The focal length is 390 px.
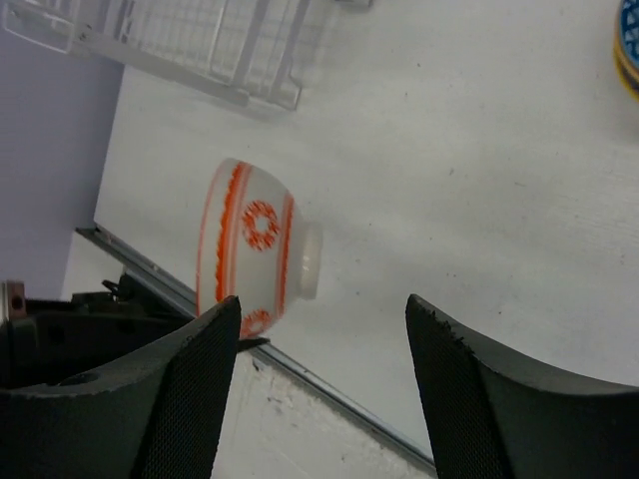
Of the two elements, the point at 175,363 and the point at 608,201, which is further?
the point at 608,201

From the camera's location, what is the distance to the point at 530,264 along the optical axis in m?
0.340

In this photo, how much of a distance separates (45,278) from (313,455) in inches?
25.52

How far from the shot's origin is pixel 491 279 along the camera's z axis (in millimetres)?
357

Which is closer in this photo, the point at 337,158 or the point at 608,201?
the point at 608,201

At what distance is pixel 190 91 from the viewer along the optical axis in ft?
1.981

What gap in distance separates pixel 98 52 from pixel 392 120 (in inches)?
10.69

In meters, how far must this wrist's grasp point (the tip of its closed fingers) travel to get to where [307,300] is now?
0.327

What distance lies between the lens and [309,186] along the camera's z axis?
0.473 meters

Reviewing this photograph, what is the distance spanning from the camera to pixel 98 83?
71.6cm

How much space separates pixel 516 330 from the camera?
1.131ft

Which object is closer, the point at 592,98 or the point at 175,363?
the point at 175,363

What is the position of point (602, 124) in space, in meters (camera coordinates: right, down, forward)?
(0.221, -0.098, 0.312)

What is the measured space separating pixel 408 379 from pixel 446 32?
34.9 cm

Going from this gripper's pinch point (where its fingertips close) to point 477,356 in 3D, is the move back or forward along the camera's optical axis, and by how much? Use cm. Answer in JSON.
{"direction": "back", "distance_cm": 6.3}

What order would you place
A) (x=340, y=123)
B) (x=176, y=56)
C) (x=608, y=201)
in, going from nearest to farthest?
(x=608, y=201), (x=340, y=123), (x=176, y=56)

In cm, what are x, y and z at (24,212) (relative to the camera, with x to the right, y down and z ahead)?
(-54.4, -6.0, 69.6)

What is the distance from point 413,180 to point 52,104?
0.650m

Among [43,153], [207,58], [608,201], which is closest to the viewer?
[608,201]

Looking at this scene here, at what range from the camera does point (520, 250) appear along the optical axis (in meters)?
0.344

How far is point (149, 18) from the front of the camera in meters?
0.663

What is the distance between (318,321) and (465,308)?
17.2 centimetres

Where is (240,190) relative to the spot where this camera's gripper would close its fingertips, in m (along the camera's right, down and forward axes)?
(-0.045, -0.047, 0.059)

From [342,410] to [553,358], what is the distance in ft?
0.735

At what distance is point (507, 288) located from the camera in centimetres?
34.9

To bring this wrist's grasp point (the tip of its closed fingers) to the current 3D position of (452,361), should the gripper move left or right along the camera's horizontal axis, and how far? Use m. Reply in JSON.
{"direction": "right", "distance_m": 0.032}

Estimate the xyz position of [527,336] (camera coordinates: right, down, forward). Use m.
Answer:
(0.174, 0.079, 0.340)
